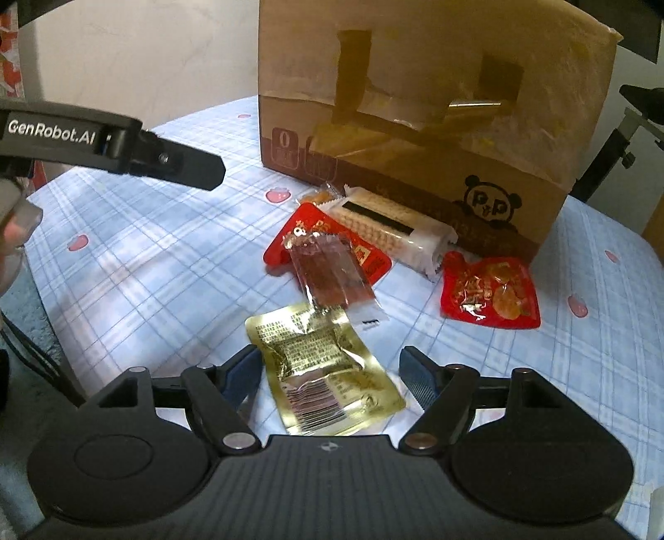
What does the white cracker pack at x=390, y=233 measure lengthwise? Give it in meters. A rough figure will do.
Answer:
0.09 meters
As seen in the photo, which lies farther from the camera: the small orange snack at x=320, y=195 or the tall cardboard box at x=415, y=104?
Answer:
the small orange snack
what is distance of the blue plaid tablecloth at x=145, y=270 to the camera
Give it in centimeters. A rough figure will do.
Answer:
21 centimeters
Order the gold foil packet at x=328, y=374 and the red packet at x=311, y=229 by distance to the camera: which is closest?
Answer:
the gold foil packet
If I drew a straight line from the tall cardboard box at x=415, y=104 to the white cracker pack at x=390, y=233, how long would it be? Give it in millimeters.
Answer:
98 millimeters
